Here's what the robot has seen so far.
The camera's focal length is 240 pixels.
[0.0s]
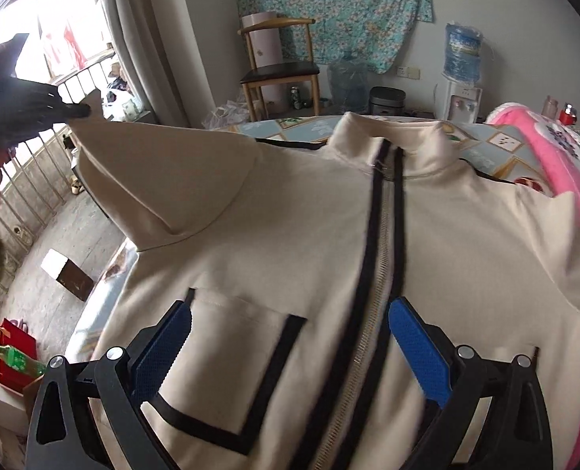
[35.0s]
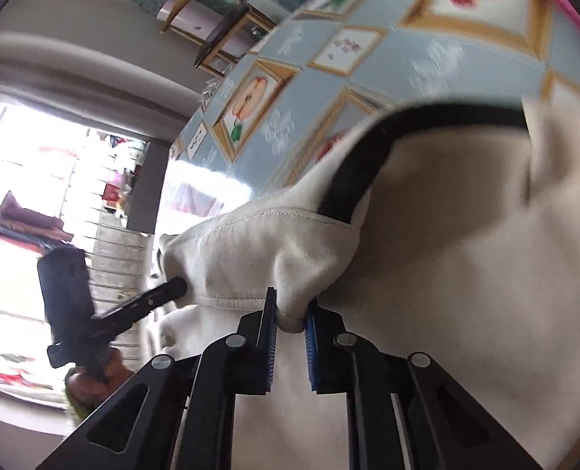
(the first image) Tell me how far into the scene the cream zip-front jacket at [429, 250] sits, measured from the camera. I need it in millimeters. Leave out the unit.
215
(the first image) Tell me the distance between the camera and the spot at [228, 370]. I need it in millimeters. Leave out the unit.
170
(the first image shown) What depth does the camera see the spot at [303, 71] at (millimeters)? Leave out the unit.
1049
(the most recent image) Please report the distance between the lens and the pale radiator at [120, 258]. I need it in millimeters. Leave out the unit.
2114
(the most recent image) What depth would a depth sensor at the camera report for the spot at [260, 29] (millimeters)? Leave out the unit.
1213
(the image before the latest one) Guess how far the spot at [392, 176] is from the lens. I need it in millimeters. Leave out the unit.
291
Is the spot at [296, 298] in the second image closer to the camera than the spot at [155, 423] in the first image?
yep
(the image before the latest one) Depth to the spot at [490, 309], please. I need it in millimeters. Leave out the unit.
154
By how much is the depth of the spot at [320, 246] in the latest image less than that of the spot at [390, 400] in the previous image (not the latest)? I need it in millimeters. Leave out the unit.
34
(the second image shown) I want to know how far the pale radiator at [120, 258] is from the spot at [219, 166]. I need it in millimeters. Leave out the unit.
2514
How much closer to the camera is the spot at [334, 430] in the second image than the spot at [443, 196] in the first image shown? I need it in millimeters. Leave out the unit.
161
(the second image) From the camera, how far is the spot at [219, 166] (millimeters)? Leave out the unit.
284
